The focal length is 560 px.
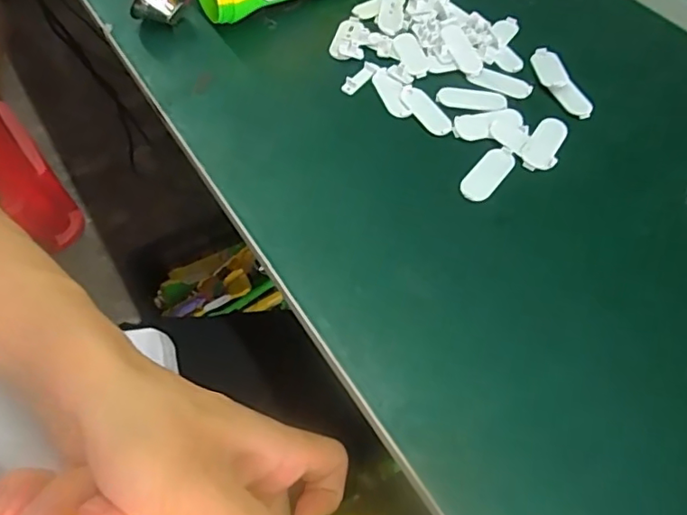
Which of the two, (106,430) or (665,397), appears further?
(665,397)

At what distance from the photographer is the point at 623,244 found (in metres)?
0.326

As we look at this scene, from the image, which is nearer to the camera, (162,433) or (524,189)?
(162,433)

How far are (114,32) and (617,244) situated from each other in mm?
399

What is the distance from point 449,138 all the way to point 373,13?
15.1cm

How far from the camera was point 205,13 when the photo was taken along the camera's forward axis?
0.449 meters

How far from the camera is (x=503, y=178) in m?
0.351

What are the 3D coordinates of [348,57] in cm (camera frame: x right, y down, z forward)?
(0.4, -15.4, 41.4)

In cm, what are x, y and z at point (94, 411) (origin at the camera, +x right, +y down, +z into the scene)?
(-9.9, 6.1, 24.2)

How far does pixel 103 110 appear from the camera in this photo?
168.2 centimetres

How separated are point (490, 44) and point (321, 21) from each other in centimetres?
14.0

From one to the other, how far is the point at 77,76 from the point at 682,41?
169.1 centimetres

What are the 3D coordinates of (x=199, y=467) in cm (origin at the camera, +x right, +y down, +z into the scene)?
(-5.5, 8.1, 23.1)

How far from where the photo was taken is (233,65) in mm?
415

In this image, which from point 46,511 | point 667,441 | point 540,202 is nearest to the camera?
point 46,511

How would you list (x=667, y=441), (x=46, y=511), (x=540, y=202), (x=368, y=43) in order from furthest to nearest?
(x=368, y=43)
(x=540, y=202)
(x=667, y=441)
(x=46, y=511)

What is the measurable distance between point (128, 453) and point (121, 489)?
0.014m

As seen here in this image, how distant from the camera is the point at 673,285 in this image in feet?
1.024

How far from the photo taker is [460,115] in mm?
375

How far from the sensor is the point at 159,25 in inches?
17.30

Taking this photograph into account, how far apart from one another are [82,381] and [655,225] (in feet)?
1.057

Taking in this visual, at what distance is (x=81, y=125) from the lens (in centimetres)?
168.8

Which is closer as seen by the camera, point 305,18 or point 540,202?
point 540,202
